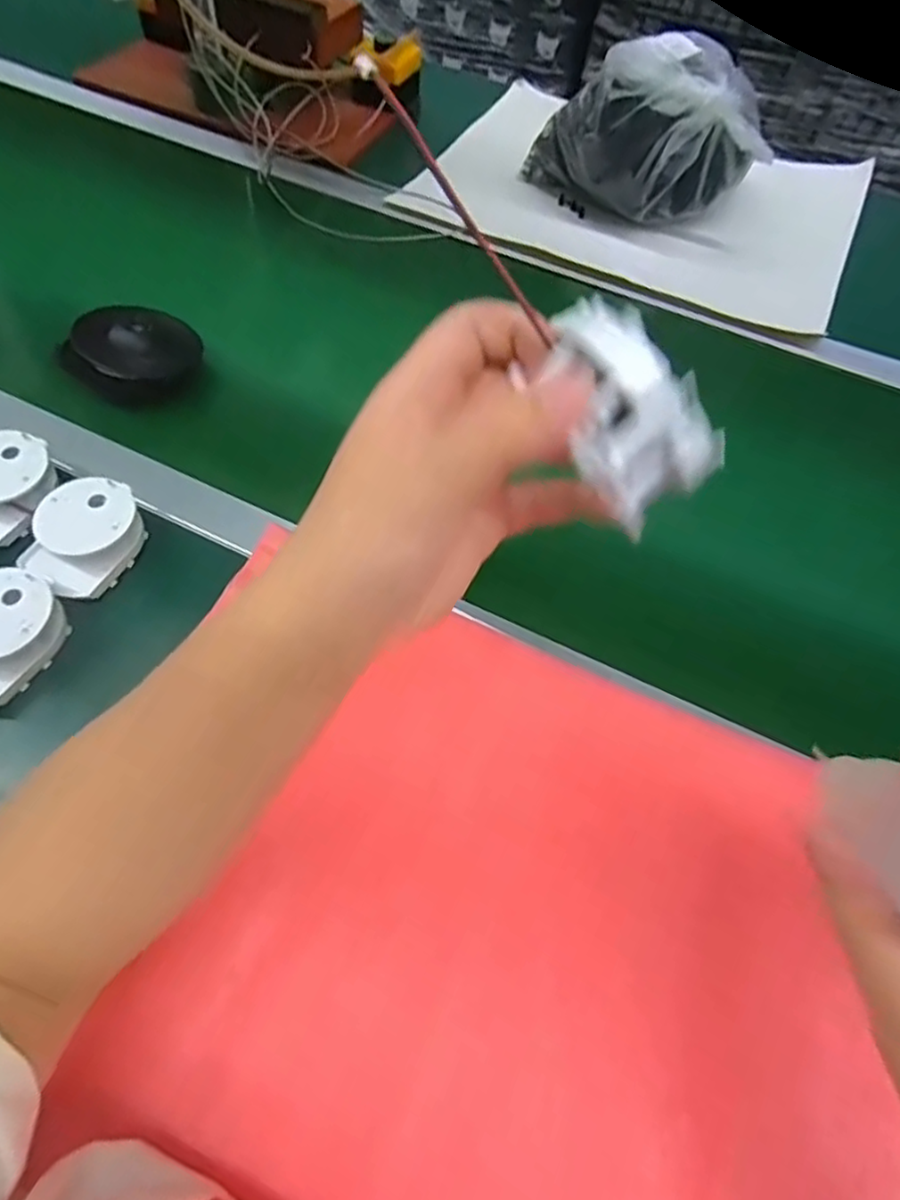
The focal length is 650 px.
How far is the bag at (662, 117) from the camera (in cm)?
70.2
